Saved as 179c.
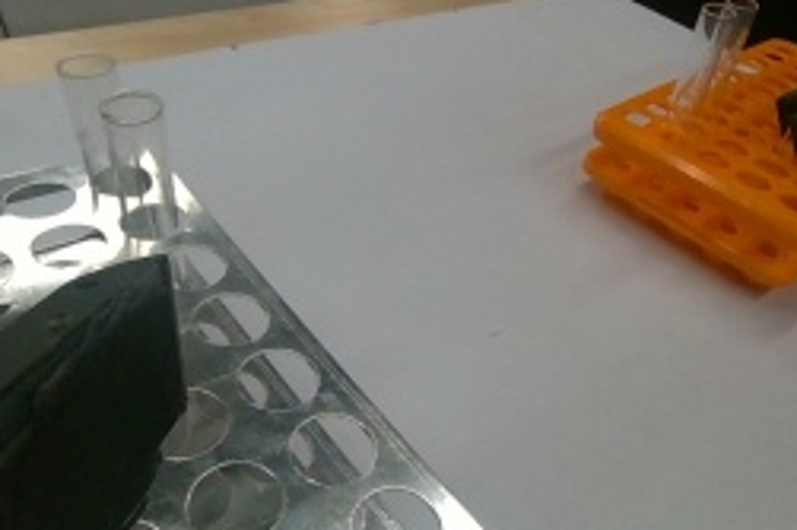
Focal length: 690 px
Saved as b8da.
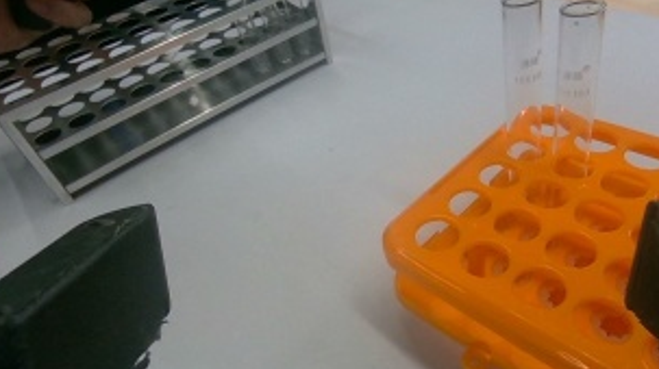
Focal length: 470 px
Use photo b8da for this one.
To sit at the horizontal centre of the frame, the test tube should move left.
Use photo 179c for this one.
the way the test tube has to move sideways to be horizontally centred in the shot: right.
